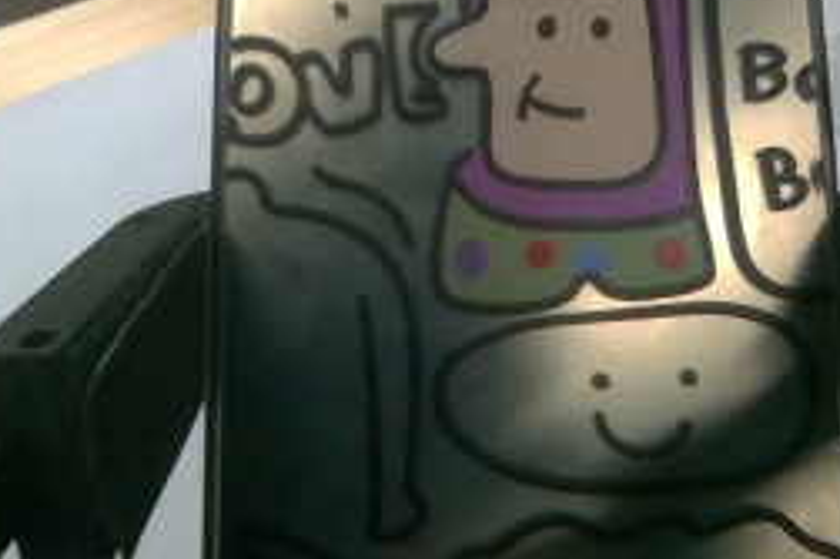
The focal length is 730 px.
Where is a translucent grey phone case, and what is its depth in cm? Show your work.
Pixel: (523, 389)
Endpoints: (219, 187), (828, 187)
Size in the image = 828 − 219 = 609 px
True size ≈ 6.7 cm
Distance = focal length × true size ÷ size in the image = 730 × 6.7 ÷ 609 = 8.0 cm
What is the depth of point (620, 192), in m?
0.079
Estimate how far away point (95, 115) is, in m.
0.316
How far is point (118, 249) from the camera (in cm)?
7.8
